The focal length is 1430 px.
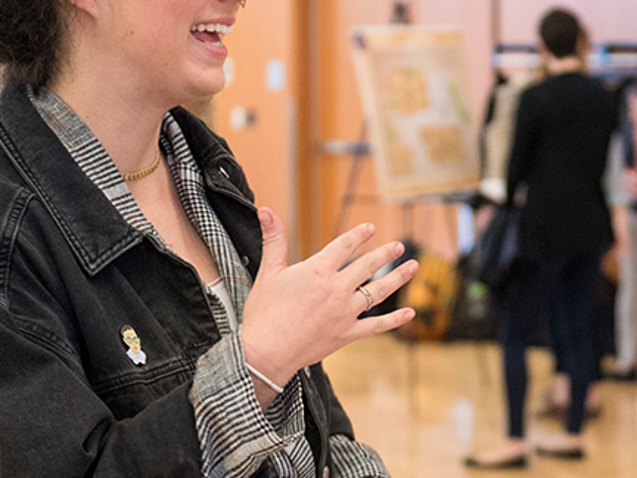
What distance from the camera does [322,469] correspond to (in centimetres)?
169

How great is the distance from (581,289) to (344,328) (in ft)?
14.9

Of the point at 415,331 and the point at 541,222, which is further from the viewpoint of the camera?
the point at 415,331

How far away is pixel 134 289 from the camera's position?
4.99 feet

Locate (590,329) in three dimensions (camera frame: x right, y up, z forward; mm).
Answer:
(1121, -378, 5841)

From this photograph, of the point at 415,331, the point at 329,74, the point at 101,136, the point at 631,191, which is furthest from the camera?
the point at 329,74

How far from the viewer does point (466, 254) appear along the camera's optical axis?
853cm

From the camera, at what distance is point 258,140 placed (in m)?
11.8

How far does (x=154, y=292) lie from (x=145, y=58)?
26 cm

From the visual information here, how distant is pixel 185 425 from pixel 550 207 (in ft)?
14.8

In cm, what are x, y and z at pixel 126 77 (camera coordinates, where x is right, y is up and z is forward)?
(-21, 18, 161)

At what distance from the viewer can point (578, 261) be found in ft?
19.1

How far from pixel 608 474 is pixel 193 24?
429 centimetres

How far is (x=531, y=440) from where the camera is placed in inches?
240

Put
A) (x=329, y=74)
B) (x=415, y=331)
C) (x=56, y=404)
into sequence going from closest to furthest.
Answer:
(x=56, y=404) < (x=415, y=331) < (x=329, y=74)

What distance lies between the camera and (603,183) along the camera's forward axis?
581cm

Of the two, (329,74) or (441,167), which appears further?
(329,74)

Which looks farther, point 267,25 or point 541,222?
point 267,25

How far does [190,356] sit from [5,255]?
23 cm

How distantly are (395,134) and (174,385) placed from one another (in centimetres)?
558

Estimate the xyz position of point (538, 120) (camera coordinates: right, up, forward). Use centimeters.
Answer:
(89, 48, 573)

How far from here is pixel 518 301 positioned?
5.78 meters

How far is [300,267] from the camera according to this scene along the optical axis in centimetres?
141
